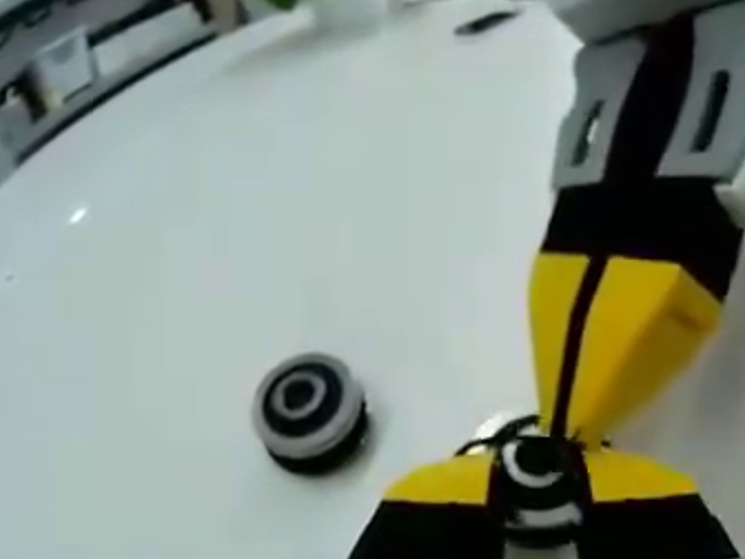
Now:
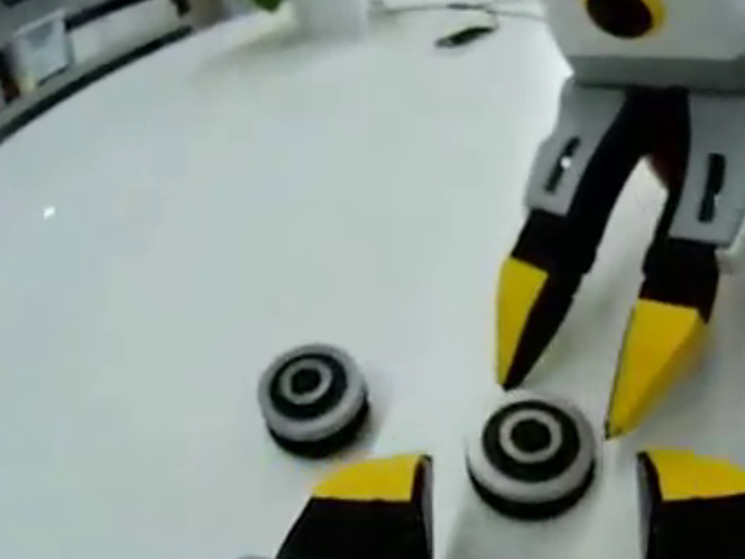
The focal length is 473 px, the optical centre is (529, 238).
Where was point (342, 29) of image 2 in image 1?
[360, 24]
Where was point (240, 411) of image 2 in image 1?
[240, 429]
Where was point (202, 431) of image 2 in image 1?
[206, 444]
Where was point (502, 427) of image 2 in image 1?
[506, 445]
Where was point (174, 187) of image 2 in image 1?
[188, 194]
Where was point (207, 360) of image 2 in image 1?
[212, 370]
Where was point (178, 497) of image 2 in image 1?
[181, 512]
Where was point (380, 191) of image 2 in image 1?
[393, 187]
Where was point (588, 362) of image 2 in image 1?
hidden
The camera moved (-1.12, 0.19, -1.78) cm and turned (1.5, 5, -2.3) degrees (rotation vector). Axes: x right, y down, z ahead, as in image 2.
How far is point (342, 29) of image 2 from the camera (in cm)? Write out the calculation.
In image 1: (360, 24)
Lens distortion: too large to triangulate
Depth by eye ≈ 69.1 cm
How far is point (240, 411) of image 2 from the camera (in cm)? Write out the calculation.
In image 1: (240, 429)
Lens distortion: too large to triangulate
Depth by eye ≈ 15.6 cm
